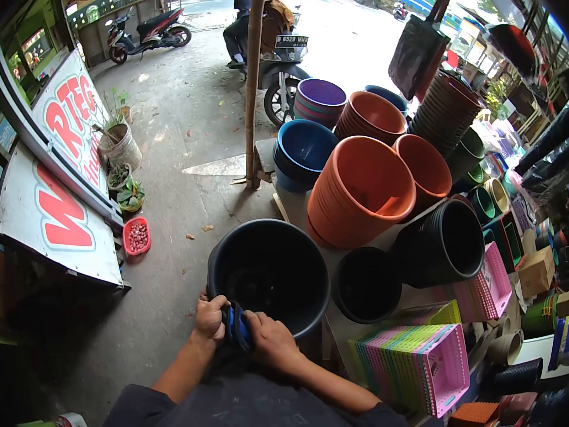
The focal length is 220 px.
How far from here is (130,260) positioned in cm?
126.9

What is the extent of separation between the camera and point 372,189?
77.0cm

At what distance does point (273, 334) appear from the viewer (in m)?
0.386

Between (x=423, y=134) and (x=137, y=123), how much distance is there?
8.084ft

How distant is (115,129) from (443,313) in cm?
252.7

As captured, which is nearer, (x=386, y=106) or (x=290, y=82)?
(x=386, y=106)

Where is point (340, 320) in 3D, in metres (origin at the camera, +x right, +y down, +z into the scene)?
(0.253, 0.474, 0.871)

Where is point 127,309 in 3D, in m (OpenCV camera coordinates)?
(-1.081, 0.663, 1.115)

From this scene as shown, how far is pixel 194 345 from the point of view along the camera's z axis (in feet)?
1.121

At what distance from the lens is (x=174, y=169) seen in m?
1.614

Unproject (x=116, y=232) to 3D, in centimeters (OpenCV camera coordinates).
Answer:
(-123.5, 13.5, 126.2)

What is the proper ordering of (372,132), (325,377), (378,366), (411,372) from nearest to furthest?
1. (325,377)
2. (411,372)
3. (378,366)
4. (372,132)

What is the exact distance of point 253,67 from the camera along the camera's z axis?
728mm

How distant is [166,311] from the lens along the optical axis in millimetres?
1170

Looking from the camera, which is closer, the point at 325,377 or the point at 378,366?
the point at 325,377

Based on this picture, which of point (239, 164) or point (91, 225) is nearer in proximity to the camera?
point (91, 225)

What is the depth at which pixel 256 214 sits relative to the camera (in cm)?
156.6

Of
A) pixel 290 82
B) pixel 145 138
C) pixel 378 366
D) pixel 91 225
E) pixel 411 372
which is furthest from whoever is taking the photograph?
pixel 145 138

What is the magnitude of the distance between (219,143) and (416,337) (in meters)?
1.916

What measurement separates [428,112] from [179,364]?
1216 mm

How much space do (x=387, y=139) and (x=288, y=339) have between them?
80.2cm

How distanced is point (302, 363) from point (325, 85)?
1145 mm

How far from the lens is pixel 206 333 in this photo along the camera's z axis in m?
0.353
